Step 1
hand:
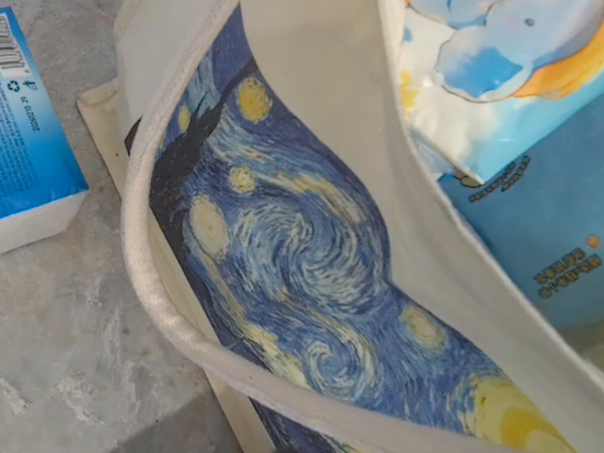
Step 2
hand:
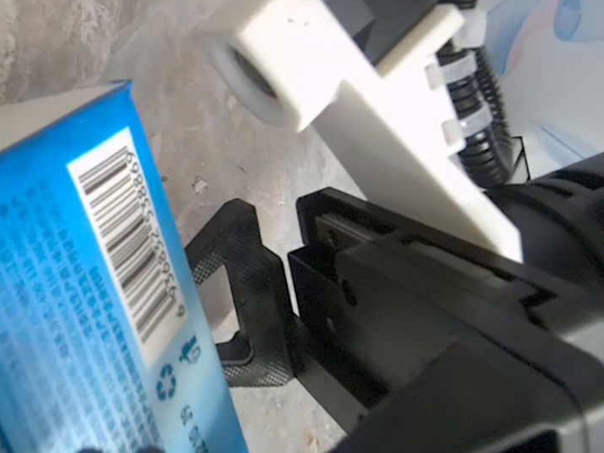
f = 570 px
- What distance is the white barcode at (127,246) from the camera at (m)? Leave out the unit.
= 0.119
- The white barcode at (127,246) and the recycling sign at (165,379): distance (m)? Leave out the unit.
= 0.030
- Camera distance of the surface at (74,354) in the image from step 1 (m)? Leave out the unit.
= 0.333
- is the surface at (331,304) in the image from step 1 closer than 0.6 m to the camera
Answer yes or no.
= yes
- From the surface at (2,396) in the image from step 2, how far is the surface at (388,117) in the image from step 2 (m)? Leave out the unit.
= 0.100
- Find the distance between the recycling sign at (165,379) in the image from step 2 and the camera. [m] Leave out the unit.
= 0.130
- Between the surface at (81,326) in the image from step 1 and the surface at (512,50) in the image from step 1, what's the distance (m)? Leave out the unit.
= 0.263
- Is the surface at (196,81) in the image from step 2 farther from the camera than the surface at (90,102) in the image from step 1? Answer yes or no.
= no
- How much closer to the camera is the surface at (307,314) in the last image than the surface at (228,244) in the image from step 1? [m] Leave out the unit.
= 0.052
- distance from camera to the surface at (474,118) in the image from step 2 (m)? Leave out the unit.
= 0.174
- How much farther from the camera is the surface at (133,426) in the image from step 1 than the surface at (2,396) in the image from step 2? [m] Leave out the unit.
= 0.248
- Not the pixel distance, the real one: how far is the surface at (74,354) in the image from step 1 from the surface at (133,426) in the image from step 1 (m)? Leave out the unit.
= 0.053
